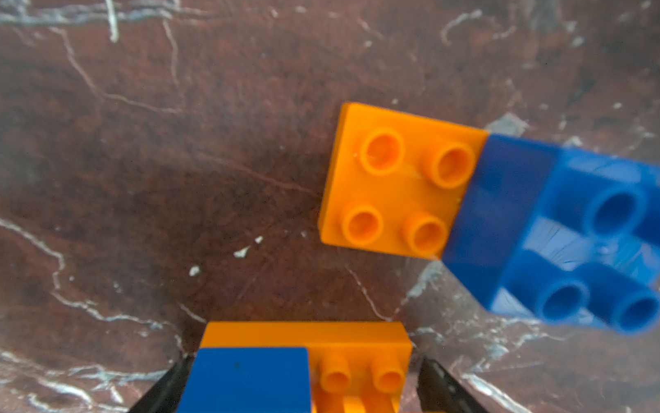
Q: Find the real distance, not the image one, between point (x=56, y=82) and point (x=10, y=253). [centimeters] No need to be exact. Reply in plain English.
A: Point (x=56, y=82) and point (x=10, y=253) sit about 5 cm from each other.
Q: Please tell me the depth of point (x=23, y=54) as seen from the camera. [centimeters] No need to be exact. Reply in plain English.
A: Seen from the camera, point (x=23, y=54) lies at a depth of 6 cm.
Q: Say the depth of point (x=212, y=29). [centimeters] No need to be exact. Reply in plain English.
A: From where the picture was taken, point (x=212, y=29) is about 6 cm away.
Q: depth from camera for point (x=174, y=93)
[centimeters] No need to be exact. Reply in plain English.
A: The distance from the camera to point (x=174, y=93) is 6 cm.
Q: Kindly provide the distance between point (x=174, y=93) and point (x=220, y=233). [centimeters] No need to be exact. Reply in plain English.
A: A straight line from point (x=174, y=93) to point (x=220, y=233) would be 3 cm long.
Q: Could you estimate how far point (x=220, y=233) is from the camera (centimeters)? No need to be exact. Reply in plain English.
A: In camera coordinates, point (x=220, y=233) has a depth of 8 cm.
